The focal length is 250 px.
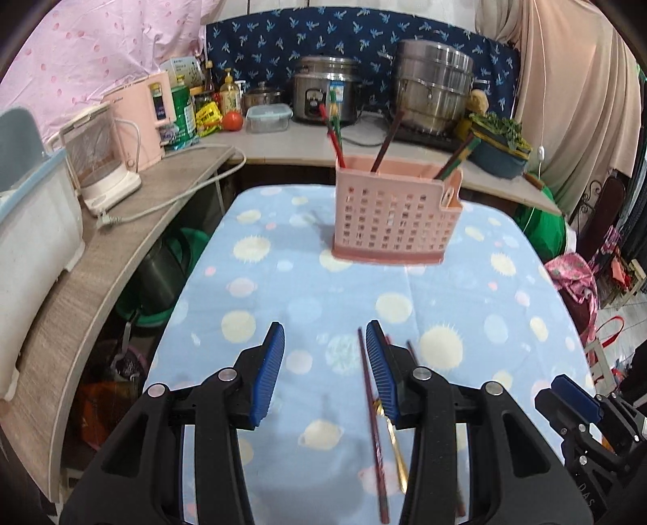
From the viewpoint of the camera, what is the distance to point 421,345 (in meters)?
0.28

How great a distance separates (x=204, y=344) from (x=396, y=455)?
0.837 feet

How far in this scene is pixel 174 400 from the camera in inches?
2.49

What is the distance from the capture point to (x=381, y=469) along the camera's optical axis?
0.581 ft

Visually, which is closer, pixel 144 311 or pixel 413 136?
pixel 144 311

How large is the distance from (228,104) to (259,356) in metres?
1.03

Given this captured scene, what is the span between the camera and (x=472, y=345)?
273 millimetres

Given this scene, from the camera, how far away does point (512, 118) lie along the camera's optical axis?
737 millimetres

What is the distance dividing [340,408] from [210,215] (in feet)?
2.10

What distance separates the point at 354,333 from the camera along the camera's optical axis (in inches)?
11.56

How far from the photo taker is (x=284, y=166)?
60.5 centimetres

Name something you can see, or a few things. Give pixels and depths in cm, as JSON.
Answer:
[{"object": "gold spoon", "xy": [394, 448], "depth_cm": 19.3}]

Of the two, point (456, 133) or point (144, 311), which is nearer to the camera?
point (144, 311)

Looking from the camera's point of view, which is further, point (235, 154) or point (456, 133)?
point (456, 133)

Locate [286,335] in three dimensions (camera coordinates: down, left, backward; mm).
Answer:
(89, 46, -289)

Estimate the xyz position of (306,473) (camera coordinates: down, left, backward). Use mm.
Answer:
(206, 17, -176)

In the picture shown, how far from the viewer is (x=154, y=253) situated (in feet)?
1.54

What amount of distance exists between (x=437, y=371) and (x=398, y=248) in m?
0.18
